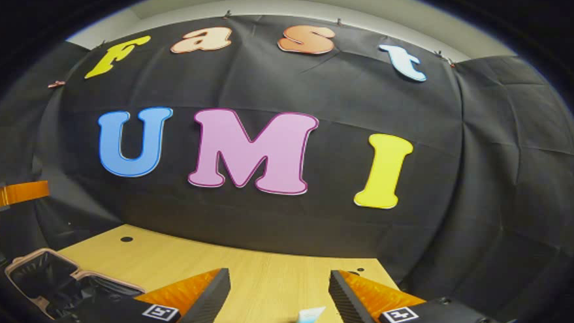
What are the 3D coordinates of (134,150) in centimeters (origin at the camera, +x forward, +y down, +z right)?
(57.4, -9.3, -57.0)

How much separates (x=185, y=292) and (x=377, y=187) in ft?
2.09

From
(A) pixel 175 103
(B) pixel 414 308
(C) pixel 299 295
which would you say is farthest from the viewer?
(A) pixel 175 103

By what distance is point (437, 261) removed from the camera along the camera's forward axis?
0.53 meters

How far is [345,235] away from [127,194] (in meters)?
0.89

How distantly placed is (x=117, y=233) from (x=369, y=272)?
1.09m

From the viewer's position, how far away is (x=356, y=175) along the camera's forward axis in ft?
1.96

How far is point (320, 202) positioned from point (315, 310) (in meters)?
0.39

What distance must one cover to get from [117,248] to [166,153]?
487mm

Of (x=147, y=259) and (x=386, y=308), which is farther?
(x=147, y=259)

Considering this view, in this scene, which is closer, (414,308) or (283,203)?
(414,308)

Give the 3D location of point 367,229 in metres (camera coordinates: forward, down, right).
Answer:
(0.621, 0.257, 0.293)

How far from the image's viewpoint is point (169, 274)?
1.400 feet

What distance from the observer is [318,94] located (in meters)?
0.57

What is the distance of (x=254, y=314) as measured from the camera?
12.55 inches

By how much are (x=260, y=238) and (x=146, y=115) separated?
0.67 metres

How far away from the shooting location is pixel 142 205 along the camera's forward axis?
60.8 cm

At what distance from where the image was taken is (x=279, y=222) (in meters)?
0.62

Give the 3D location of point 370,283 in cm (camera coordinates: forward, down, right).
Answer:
(9.8, 8.7, 5.8)

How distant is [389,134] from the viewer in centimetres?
58.3

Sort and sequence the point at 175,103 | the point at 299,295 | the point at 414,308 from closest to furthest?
1. the point at 414,308
2. the point at 299,295
3. the point at 175,103

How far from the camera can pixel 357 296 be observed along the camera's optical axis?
8.2 centimetres

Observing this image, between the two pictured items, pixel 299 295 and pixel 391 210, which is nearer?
pixel 299 295
